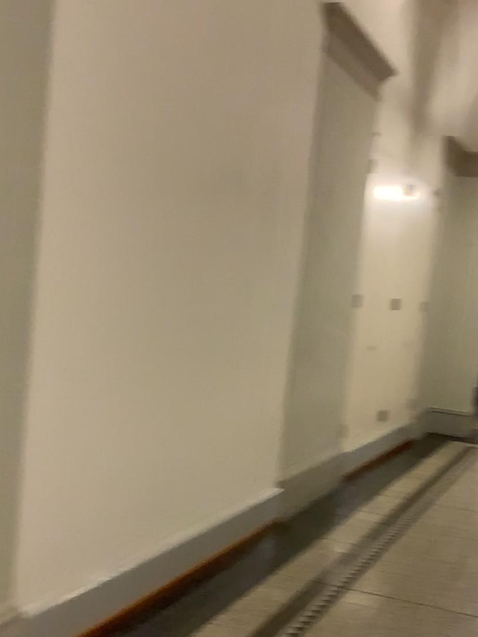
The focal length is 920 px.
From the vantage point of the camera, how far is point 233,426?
454 cm

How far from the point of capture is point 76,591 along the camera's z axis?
10.9ft

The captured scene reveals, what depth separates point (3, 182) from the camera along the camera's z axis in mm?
2711

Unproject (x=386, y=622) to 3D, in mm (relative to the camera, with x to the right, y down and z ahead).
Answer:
(639, 1320, 3916)

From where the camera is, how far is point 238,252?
4.35m

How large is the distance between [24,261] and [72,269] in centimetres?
28

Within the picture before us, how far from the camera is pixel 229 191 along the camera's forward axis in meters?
4.18

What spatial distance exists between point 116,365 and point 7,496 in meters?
0.71

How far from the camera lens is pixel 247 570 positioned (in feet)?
14.7

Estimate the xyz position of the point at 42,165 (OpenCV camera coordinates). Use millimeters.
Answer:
(-594, -462, 2878)

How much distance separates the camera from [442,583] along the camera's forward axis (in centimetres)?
451

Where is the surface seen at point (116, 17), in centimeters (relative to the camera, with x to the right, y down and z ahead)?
(-40, -100, 317)

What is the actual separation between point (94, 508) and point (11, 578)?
0.51 metres

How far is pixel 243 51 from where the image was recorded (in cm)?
414

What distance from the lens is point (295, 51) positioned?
475 centimetres
